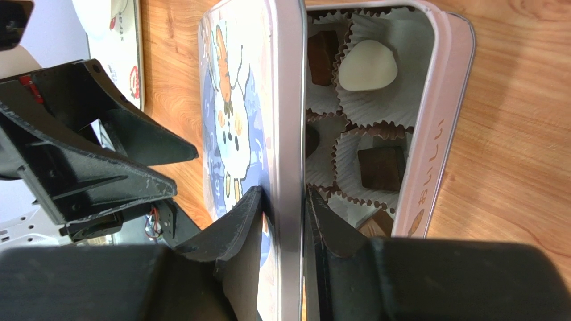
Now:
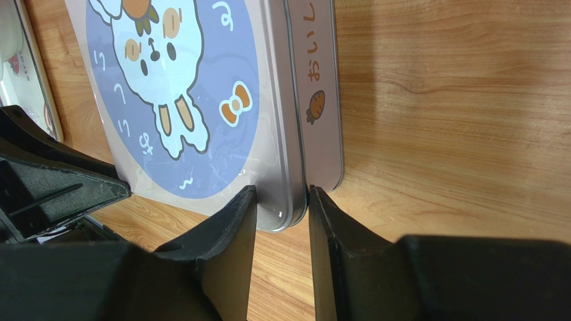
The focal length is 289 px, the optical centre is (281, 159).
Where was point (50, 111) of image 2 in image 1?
[139, 76]
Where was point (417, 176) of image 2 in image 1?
hidden
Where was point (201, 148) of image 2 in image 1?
hidden
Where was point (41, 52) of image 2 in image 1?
[143, 23]
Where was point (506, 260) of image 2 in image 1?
on the gripper
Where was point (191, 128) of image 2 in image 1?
hidden
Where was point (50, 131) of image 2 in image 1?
[131, 92]
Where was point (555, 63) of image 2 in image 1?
out of view
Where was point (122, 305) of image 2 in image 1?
on the gripper
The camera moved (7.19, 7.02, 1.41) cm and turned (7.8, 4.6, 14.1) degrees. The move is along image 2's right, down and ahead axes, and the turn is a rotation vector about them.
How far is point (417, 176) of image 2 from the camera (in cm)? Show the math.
In image 1: hidden, so can't triangulate
Depth ~ 15.8 cm
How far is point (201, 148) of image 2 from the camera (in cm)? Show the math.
In image 1: hidden, so can't triangulate
Depth ~ 16.6 cm
